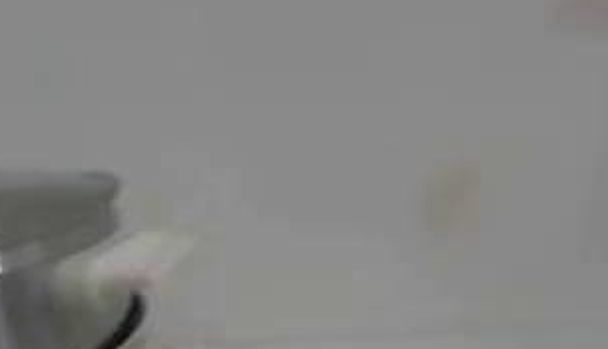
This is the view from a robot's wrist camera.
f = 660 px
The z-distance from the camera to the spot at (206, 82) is 65.5 cm.
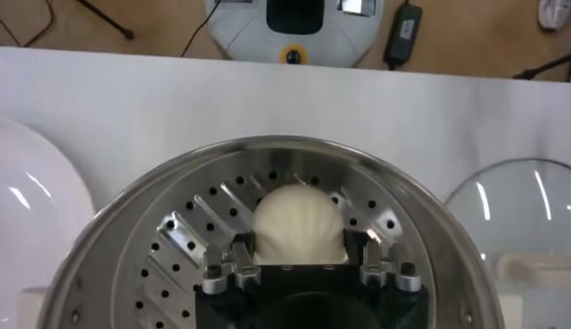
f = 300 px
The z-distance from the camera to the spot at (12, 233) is 37.3 cm.
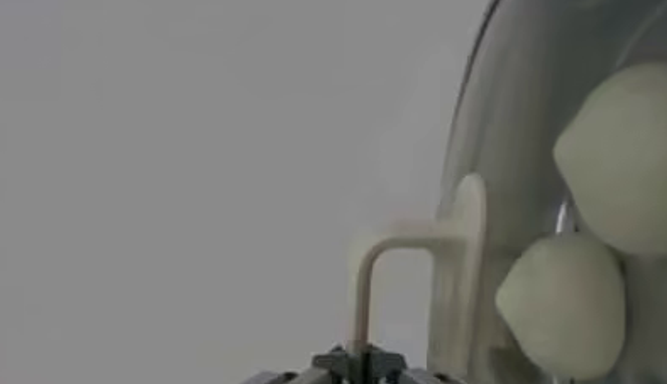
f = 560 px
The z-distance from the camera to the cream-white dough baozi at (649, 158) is 19.8 cm.
